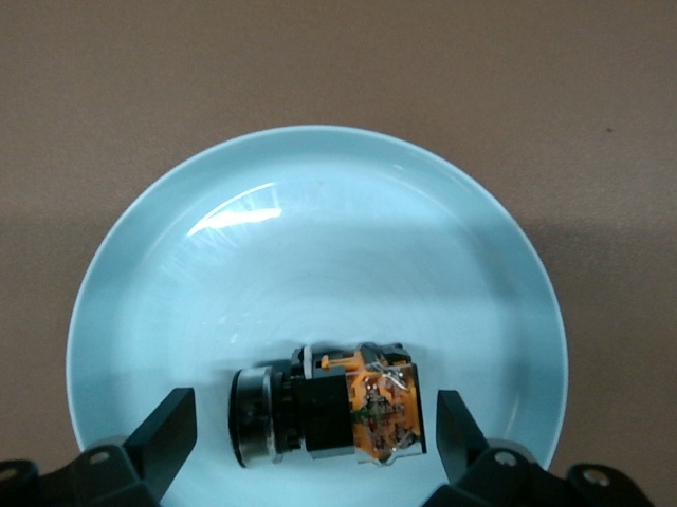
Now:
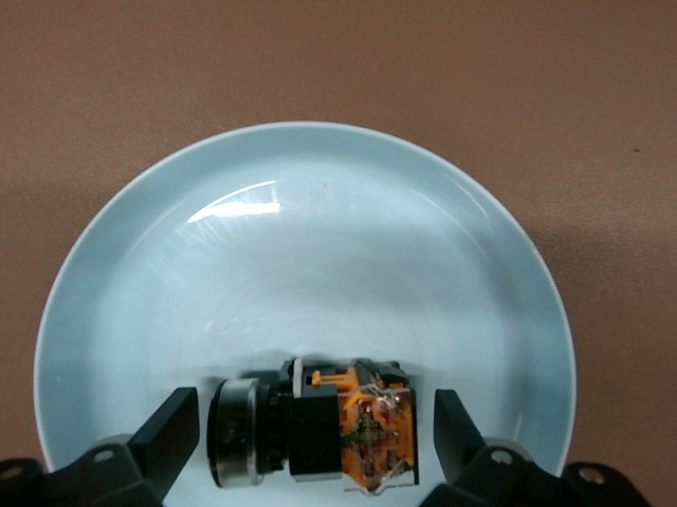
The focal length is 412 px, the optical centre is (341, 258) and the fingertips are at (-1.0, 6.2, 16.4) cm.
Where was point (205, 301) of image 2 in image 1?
[218, 299]
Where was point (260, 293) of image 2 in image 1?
[268, 288]
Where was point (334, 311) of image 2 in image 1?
[338, 300]
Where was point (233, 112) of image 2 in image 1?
[231, 122]
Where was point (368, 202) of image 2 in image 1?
[363, 197]
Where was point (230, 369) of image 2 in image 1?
[244, 360]
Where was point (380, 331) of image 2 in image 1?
[382, 316]
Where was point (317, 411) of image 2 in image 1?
[328, 391]
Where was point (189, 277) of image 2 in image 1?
[202, 277]
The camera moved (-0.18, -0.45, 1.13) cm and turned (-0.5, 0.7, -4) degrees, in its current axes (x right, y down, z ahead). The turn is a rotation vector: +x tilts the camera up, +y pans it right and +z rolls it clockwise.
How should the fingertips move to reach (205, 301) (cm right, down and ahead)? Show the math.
Same point in image 1: (218, 299)
Lens distortion: small
Without the rotation = (218, 299) rotated by (0.5, -0.7, 4) degrees = (210, 287)
Shift in y = 287 - 301 = -14 px
Pixels from centre = 287 - 258 = 29 px
Depth = (focal length × move down - pixels from centre × move ahead) / shift = (412 × (-0.45) - 29 × 1.13) / (-14) = (-185.4 - 32.77) / (-14) = -218.17 / (-14) = 15.6 cm
Right of the camera = (x - centre x) × depth / focal length = (205 - 341) × 15.6 / 412 = -5.1 cm
Down from the camera = (y - centre y) × depth / focal length = (301 - 258) × 15.6 / 412 = 1.6 cm
Offset = (right, down, depth) - fingertips = (-5.1, 1.6, 15.6) - (-1.0, 6.2, 16.4) = (-4.1, -4.6, -0.8) cm
If I closed now, would that point be between the fingertips? no
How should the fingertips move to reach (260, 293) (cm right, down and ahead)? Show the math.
Same point in image 1: (268, 288)
Lens distortion: small, but the parallax is too slight for a reliable depth
Estimated depth ≈ 15.1 cm
Right of the camera = (x - centre x) × depth / focal length = (260 - 341) × 15.1 / 412 = -3.0 cm
Down from the camera = (y - centre y) × depth / focal length = (293 - 258) × 15.1 / 412 = 1.3 cm
Offset = (right, down, depth) - fingertips = (-3.0, 1.3, 15.1) - (-1.0, 6.2, 16.4) = (-2.0, -4.9, -1.3) cm
If I closed now, would that point be between the fingertips? no
